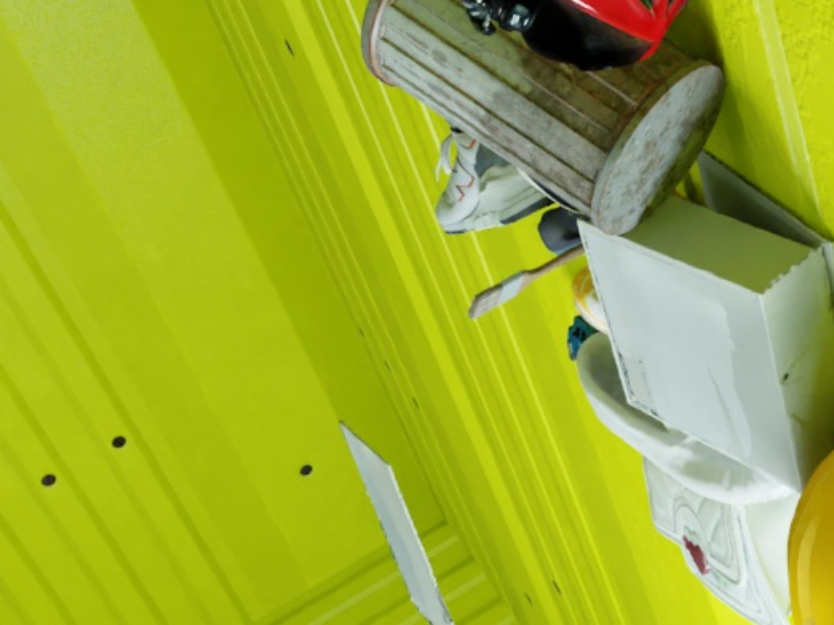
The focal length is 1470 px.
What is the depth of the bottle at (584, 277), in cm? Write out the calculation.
Edge pixels: (685, 181), (591, 327)
Real size across the line of sight: about 12.4 cm
Apparent size = sqrt((685 - 591)^2 + (327 - 181)^2) = 174 px
Depth = focal length * real size / apparent size = 1470 * 12.4 / 174 = 104.8 cm
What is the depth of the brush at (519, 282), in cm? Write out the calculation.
Edge pixels: (467, 312), (583, 248)
Real size across the line of sight: about 11.1 cm
Apparent size = sqrt((583 - 467)^2 + (312 - 248)^2) = 132 px
Depth = focal length * real size / apparent size = 1470 * 11.1 / 132 = 123.6 cm
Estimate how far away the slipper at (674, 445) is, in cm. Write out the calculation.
Edge pixels: (579, 349), (774, 501)
Real size across the line of sight: about 18.2 cm
Apparent size = sqrt((774 - 579)^2 + (501 - 349)^2) = 247 px
Depth = focal length * real size / apparent size = 1470 * 18.2 / 247 = 108.3 cm
